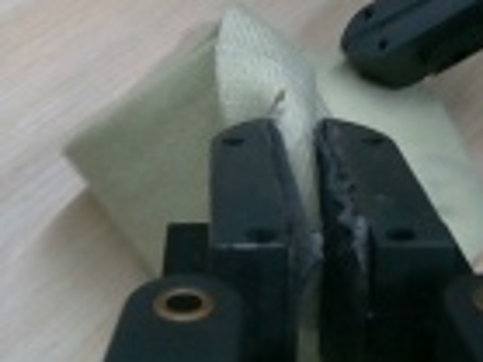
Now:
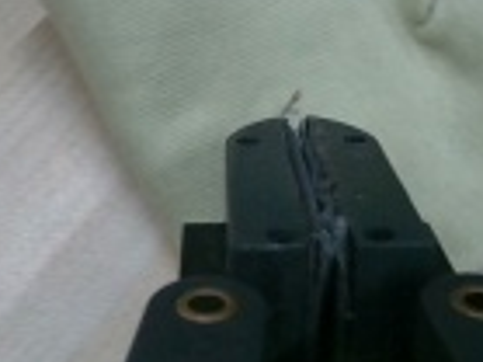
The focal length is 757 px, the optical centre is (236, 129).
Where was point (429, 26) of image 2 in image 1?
hidden
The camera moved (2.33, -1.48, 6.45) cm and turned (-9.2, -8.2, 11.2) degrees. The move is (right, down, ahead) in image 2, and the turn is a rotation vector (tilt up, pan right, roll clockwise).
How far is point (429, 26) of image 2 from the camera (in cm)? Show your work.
Same point in image 1: hidden, so can't triangulate
Depth ≈ 11.2 cm
